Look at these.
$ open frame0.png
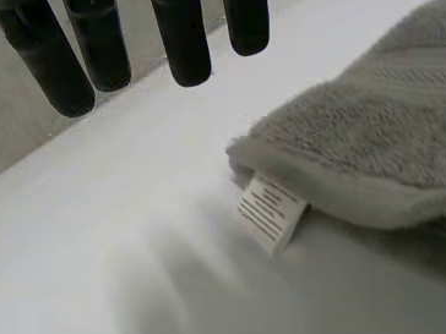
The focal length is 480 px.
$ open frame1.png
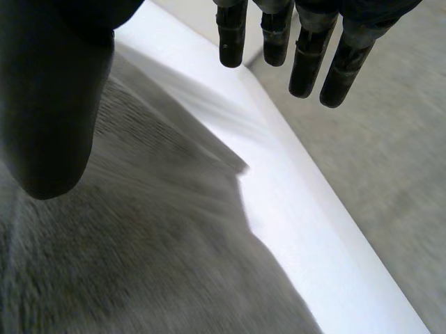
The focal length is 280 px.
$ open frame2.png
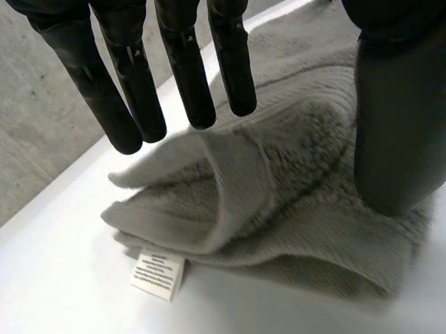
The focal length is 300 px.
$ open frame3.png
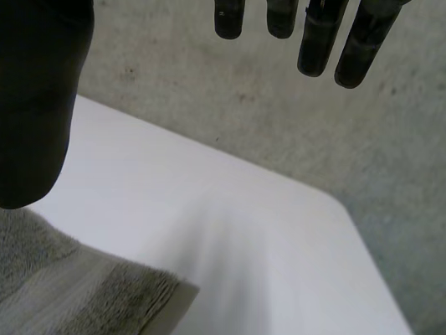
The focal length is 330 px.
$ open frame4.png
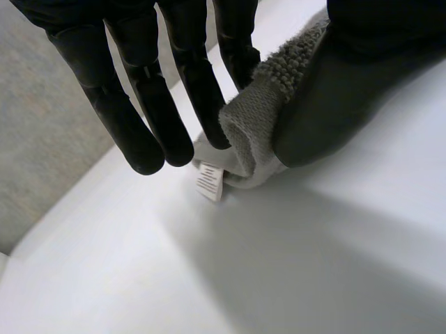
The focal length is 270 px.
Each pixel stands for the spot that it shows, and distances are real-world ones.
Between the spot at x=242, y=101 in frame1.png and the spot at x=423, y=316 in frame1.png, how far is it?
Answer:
553 millimeters
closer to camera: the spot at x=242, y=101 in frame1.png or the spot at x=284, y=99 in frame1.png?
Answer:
the spot at x=242, y=101 in frame1.png
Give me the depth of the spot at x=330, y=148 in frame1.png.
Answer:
685 millimeters
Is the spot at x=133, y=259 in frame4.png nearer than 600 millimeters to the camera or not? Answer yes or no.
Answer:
yes
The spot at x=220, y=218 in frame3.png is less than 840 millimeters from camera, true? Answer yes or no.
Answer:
yes
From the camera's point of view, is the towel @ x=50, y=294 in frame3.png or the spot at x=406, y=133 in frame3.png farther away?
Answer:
the spot at x=406, y=133 in frame3.png
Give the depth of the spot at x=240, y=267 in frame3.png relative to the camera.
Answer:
321 millimeters
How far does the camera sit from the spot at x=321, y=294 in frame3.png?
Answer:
331 millimeters
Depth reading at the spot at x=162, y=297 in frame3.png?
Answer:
255 millimeters
